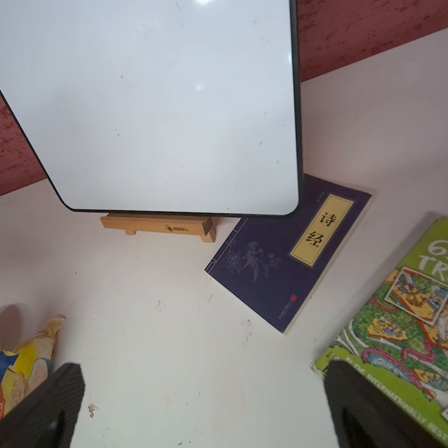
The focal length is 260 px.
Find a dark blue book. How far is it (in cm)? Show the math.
Position in the image: (273, 256)
Edges: (244, 302), (324, 180)
Size in pixels = √((324 - 244)² + (302 - 180)²) = 146 px
Physical size ≈ 18.3 cm
Depth = focal length · physical size / size in pixels = 260 · 18.3 / 146 = 32.6 cm
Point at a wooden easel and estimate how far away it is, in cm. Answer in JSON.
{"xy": [131, 222], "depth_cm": 40.5}
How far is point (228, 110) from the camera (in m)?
0.26
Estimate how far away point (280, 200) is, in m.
0.29
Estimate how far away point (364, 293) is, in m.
0.28
